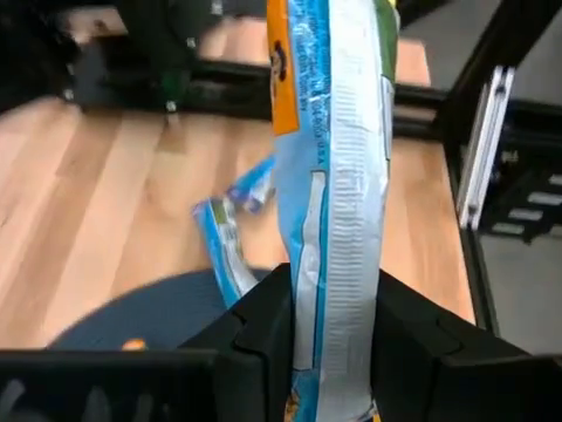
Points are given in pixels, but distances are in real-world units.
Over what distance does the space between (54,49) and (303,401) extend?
0.218 meters

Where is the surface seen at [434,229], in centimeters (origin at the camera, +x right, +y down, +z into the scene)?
(15.6, 1.8, 37.9)

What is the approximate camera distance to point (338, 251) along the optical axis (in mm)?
83

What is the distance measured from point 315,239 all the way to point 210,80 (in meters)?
0.399

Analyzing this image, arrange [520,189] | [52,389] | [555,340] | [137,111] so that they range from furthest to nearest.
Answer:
[555,340], [520,189], [137,111], [52,389]

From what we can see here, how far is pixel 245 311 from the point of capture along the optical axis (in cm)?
7.4

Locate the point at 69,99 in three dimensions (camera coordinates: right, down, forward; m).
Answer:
(-0.225, -0.119, 0.410)

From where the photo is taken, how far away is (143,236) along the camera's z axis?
0.351m

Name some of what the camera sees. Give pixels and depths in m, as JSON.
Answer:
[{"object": "multicoloured granola bar", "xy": [333, 176], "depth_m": 0.082}]

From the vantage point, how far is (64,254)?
33.7 centimetres

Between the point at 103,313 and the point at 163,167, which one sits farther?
the point at 163,167

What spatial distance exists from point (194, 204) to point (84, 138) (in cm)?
14.6

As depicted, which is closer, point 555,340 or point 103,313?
point 103,313

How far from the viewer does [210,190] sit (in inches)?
15.05

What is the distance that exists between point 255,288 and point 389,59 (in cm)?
6.3

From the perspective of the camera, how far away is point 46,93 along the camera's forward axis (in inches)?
8.40

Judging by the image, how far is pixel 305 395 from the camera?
0.087m

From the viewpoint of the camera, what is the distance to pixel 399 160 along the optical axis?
423mm
